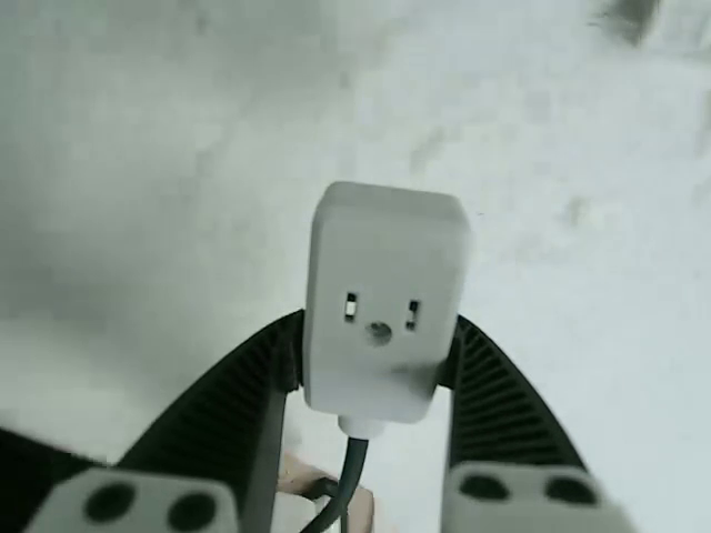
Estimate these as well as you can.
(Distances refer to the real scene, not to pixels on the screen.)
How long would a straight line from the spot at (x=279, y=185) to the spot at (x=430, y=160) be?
6.1 centimetres
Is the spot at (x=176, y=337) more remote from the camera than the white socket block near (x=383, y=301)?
Yes
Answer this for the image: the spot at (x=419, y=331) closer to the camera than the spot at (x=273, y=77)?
Yes
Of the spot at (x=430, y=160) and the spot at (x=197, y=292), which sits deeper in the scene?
The spot at (x=197, y=292)
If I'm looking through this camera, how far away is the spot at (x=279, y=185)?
20.5 centimetres
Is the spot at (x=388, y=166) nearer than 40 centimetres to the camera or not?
Yes
